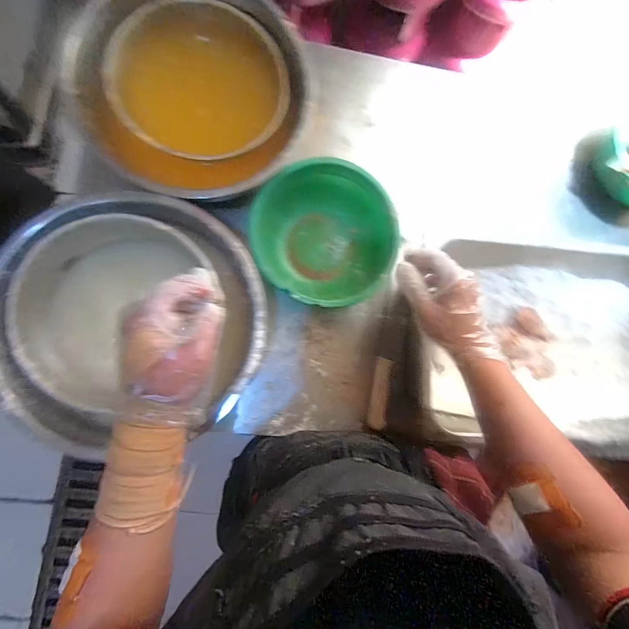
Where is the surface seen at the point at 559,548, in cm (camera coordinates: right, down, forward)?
(22.9, 21.9, 30.5)

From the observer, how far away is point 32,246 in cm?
45.8

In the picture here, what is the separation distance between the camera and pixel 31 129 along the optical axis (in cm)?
123.9

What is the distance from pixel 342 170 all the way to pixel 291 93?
0.513 ft

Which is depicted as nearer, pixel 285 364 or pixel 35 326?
pixel 35 326

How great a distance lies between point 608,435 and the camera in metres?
0.540

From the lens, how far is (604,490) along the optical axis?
0.321m

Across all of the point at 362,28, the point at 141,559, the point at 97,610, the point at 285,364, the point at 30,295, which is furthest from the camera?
the point at 362,28

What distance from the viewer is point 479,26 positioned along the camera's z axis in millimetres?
1212

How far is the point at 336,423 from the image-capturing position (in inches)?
24.46

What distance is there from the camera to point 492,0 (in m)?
1.067

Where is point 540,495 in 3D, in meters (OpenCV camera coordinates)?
(0.227, 0.182, 0.328)

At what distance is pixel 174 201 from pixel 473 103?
4.599ft

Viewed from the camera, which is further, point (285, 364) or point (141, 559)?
point (285, 364)

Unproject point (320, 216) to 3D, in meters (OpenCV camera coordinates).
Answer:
(0.012, -0.193, 0.644)

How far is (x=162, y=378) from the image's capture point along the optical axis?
30.3 centimetres

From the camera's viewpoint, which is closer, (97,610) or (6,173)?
(97,610)

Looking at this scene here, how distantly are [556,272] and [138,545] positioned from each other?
31.12 inches

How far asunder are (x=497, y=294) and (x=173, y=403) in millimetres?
620

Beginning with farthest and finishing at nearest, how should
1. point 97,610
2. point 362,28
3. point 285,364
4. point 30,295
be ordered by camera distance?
point 362,28 → point 285,364 → point 30,295 → point 97,610

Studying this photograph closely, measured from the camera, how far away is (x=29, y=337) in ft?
1.525

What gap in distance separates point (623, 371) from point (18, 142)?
2.009 m

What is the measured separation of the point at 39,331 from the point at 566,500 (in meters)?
0.684
